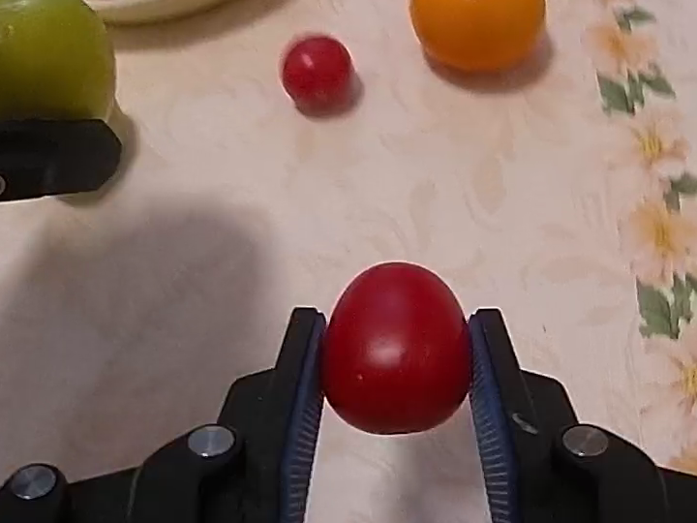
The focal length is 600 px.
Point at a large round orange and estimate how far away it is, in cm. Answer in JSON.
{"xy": [476, 8], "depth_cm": 23.1}
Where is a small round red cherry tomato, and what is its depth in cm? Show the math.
Position in the image: (317, 69)
Edges: (283, 87), (354, 65)
Span in pixels = √((354 - 283)² + (87 - 65)²) = 74 px
Real span ≈ 3.2 cm
Distance = focal length · real span / span in pixels = 600 · 3.2 / 74 = 25.9 cm
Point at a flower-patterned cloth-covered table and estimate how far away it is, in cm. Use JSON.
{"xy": [489, 197], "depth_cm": 23.1}
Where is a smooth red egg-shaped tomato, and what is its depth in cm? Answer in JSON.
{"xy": [397, 349], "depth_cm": 10.7}
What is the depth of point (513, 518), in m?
0.067
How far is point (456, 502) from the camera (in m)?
0.172
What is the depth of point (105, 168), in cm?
14.0
